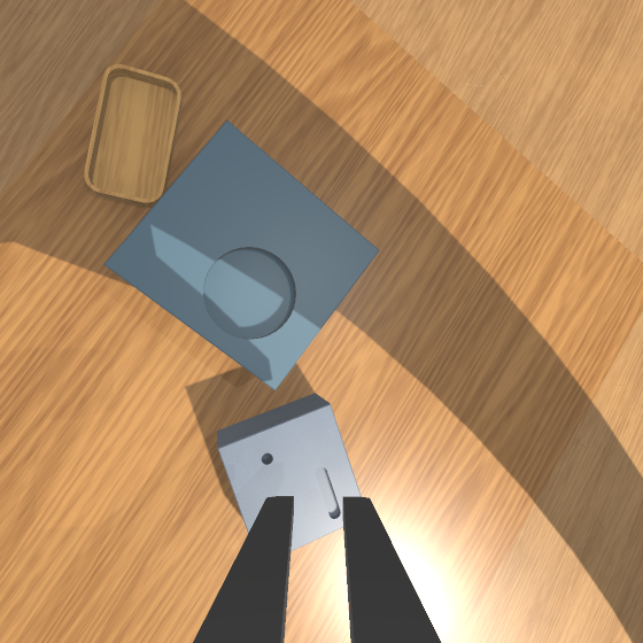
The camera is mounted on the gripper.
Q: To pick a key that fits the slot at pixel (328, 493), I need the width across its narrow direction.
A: roughly 0.2 in
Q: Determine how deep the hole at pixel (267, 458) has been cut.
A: roughly 0.3 in
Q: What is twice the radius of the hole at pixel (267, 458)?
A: roughly 0.2 in
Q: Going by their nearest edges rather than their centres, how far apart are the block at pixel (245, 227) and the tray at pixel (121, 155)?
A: roughly 0.5 in
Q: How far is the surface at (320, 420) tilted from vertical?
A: roughly 90 degrees
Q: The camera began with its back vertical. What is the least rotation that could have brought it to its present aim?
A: roughly 76 degrees
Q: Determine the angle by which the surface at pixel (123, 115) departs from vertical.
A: roughly 90 degrees
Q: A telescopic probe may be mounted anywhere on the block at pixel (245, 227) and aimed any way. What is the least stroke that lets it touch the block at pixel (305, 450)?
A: roughly 0.8 in
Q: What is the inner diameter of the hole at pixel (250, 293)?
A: roughly 1.5 in
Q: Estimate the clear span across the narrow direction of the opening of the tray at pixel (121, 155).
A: roughly 1.3 in
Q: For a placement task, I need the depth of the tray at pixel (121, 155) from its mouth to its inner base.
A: roughly 0.3 in
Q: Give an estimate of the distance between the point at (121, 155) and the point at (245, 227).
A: roughly 3.7 in
